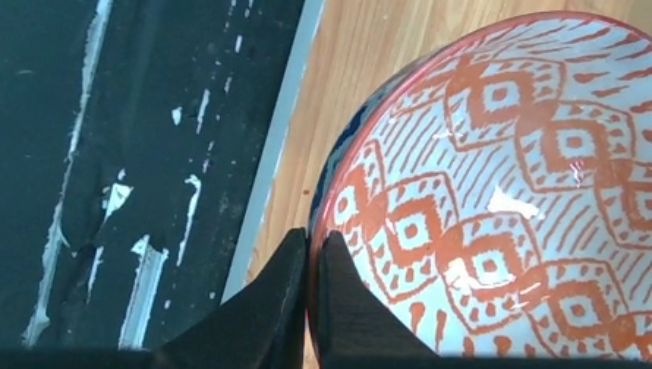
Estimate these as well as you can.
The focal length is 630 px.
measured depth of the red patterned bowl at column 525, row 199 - 7.6 in
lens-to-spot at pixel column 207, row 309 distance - 12.8 in
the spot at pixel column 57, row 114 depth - 9.9 in
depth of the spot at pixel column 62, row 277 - 10.9 in
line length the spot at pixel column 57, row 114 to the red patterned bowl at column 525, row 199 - 7.1 in
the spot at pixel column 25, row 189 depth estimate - 10.1 in
